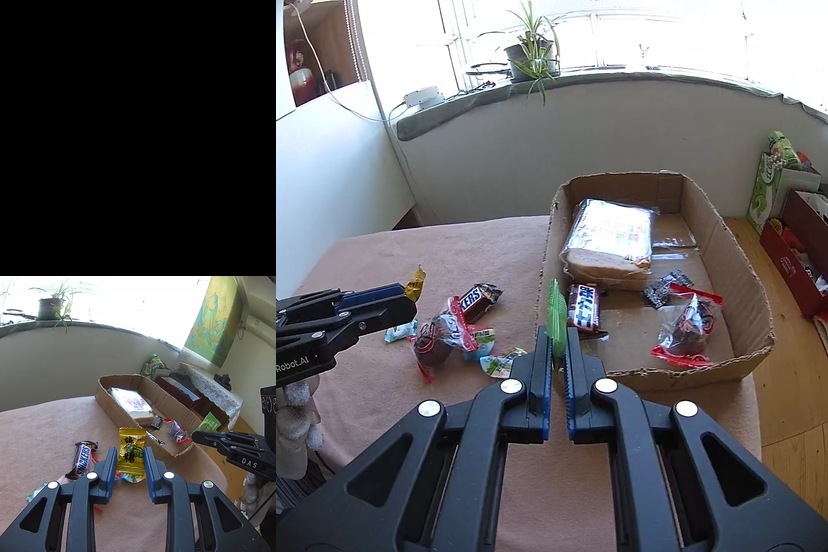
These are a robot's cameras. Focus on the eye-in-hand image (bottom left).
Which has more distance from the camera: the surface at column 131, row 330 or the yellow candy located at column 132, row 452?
The surface at column 131, row 330.
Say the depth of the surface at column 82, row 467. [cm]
17.1 centimeters.
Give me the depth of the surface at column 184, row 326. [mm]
920 millimeters.
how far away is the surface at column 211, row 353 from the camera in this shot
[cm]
137.6 centimeters.
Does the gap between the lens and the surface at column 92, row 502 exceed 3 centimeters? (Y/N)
Y.
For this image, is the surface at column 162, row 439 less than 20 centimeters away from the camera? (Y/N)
N.
